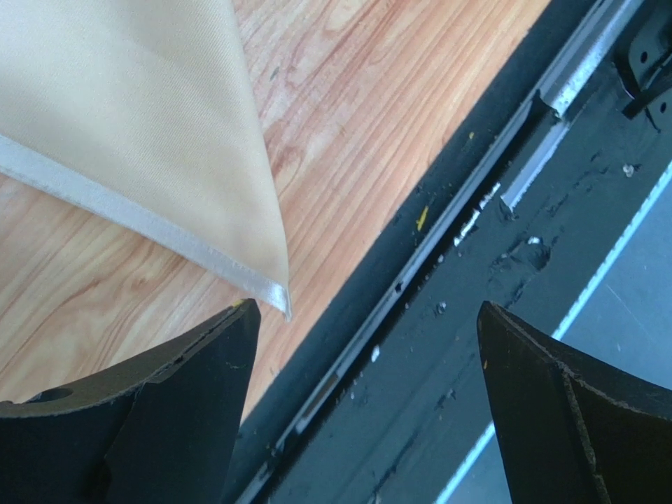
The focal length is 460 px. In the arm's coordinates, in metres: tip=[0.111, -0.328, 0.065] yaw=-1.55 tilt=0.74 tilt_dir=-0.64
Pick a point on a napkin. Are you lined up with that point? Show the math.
Napkin: at (126, 105)
Where the gripper would land, going straight down: (304, 263)
Offset right in the image ≈ -0.061 m
Offset up in the image ≈ 0.064 m
Image right, in the arm's axes = (cos(yaw), sin(yaw)) = (cos(-1.55), sin(-1.55)) = (0.021, -1.000)
Image up, in the arm's axes = (-sin(yaw), cos(yaw)) = (1.000, 0.021)
Move = offset right · image right + offset up · image up = -0.061 · (0.021, -1.000) + 0.064 · (1.000, 0.021) = (0.063, 0.062) m
Goal = tip + move = (0.111, -0.328) + (0.063, 0.062) = (0.174, -0.266) m
Distance to move = √(0.063² + 0.062²) = 0.088 m
Lined up (within 0.02 m)? 0.088 ≥ 0.02, so no
